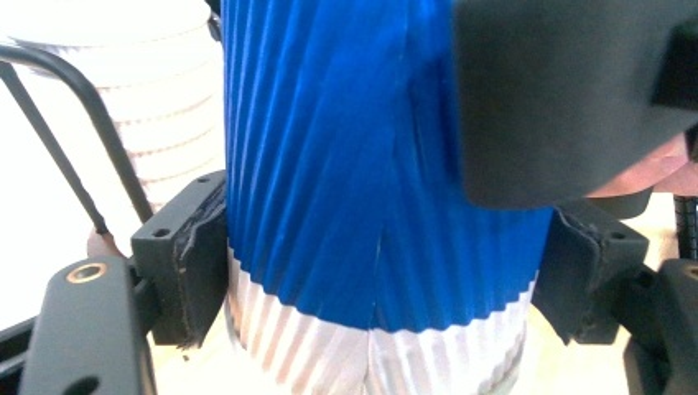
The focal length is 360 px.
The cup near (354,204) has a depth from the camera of 53 millimetres.
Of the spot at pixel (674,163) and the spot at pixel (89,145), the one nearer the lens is the spot at pixel (674,163).
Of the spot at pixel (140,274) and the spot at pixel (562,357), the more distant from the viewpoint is the spot at pixel (562,357).
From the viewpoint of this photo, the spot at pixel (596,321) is 73 millimetres away.
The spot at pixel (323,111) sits 50 millimetres from the camera.
